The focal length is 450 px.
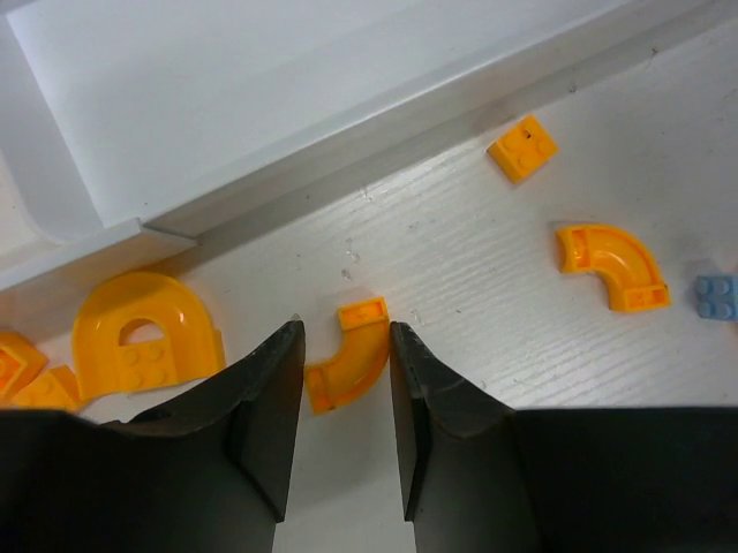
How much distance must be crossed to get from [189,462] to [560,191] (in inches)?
5.84

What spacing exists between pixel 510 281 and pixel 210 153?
114 mm

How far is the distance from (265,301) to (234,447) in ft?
0.29

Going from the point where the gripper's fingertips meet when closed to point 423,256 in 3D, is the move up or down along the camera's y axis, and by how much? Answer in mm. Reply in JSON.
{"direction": "up", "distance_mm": 26}

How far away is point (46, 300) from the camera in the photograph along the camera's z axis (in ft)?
0.47

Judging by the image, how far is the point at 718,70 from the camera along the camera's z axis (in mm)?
161

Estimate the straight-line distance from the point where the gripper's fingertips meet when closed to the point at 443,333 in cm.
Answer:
3.3

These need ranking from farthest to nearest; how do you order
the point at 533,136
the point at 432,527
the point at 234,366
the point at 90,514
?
the point at 533,136 > the point at 234,366 > the point at 432,527 > the point at 90,514

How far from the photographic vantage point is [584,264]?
0.504 ft

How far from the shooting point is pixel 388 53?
0.16m

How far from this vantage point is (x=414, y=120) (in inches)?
5.53

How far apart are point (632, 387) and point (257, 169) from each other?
14.7cm

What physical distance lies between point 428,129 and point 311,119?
0.134 feet

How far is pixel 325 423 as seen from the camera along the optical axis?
0.16 metres

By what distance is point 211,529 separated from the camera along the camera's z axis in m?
0.07

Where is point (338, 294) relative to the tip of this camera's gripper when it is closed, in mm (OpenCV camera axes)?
(-6, -12, 10)

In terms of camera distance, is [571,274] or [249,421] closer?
[249,421]

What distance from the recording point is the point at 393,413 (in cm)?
15.8

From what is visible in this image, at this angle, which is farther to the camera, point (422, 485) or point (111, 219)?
point (111, 219)

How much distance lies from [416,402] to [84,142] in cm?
14.6

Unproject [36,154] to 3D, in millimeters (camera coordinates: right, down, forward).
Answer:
(-100, -38, 133)

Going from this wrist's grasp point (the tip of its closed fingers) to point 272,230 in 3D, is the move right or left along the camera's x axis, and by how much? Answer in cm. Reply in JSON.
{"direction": "left", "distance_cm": 2.9}

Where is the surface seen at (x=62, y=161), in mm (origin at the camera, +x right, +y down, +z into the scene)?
(-101, -40, 146)

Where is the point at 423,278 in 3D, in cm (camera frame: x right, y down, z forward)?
(1.8, -0.2, 15.9)

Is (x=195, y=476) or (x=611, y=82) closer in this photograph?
(x=195, y=476)

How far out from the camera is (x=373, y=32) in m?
0.16

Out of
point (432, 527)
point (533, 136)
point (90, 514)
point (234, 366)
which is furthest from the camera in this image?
point (533, 136)
